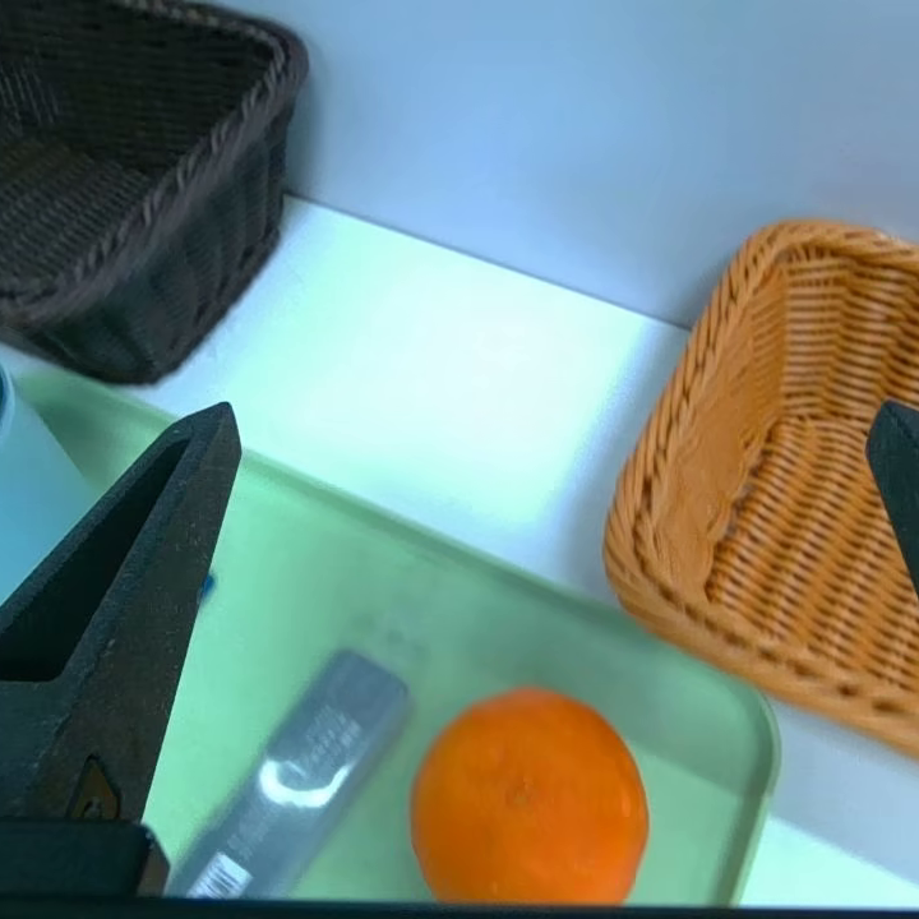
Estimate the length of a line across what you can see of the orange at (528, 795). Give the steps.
Physical size ~ 6.7 cm
Edge pixels: (412, 795), (643, 795)
Apparent size = 643 - 412 = 231 px
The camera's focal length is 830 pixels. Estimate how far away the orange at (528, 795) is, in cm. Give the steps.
Distance from the camera = focal length * physical size / apparent size = 830 * 6.7 / 231 = 24.1 cm
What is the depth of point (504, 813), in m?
0.23
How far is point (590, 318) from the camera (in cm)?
44.2
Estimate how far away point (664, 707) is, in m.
0.32
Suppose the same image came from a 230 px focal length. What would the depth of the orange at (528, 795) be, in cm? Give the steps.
Distance from the camera = focal length * physical size / apparent size = 230 * 6.7 / 231 = 6.7 cm
